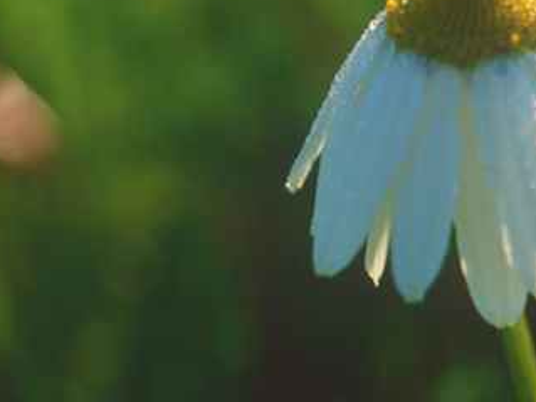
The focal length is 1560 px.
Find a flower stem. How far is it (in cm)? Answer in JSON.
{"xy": [535, 396], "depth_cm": 8.7}
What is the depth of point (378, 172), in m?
0.078
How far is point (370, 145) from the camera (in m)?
0.079
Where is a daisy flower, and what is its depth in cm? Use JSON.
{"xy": [489, 133], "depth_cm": 7.8}
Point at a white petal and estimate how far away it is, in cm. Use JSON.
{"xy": [483, 234], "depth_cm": 7.9}
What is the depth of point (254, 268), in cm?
13.8
